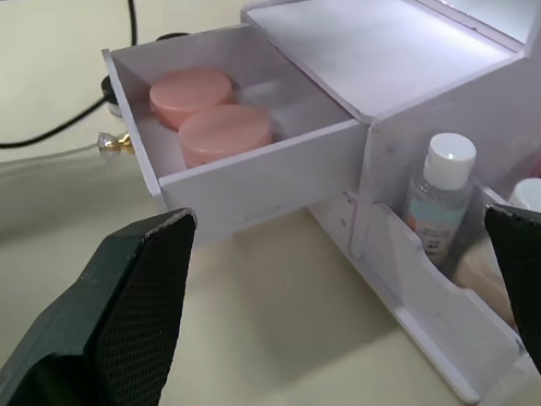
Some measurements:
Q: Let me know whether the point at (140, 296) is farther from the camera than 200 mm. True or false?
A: false
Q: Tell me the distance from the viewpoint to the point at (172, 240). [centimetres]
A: 8.8 cm
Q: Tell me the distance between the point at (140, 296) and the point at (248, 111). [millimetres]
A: 198 mm
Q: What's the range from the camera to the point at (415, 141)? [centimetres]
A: 22.2 cm
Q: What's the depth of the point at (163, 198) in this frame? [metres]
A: 0.175 m
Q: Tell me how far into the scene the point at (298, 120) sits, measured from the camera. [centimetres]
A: 27.2 cm
